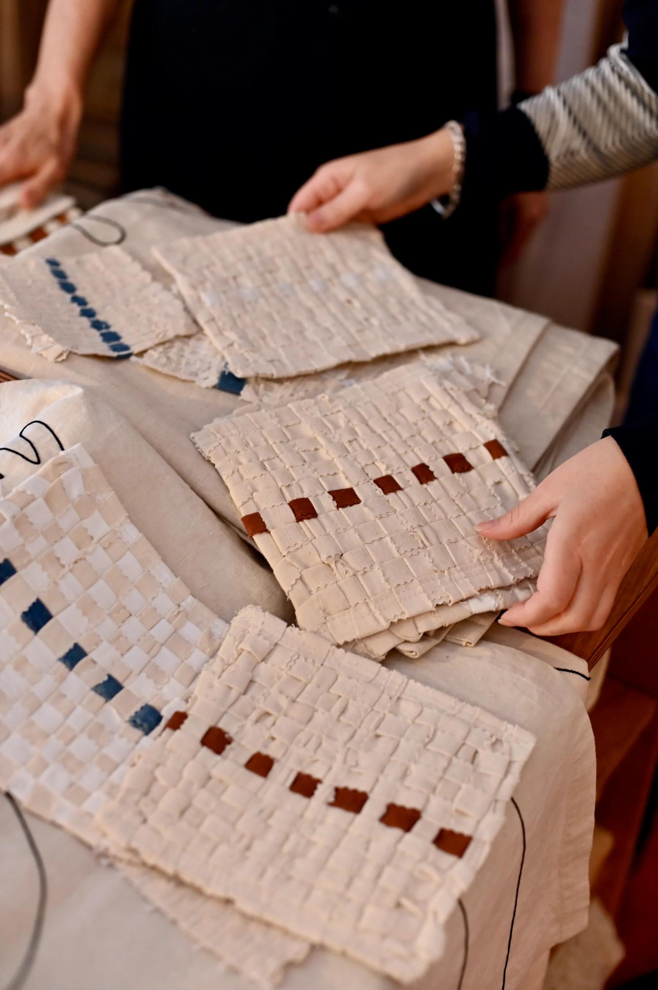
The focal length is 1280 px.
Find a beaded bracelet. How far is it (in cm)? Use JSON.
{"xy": [457, 171], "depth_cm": 89.9}
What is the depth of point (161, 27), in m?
0.954
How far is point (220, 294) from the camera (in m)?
0.793
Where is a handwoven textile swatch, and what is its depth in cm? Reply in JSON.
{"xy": [322, 793], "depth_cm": 56.6}
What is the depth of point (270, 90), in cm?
94.4
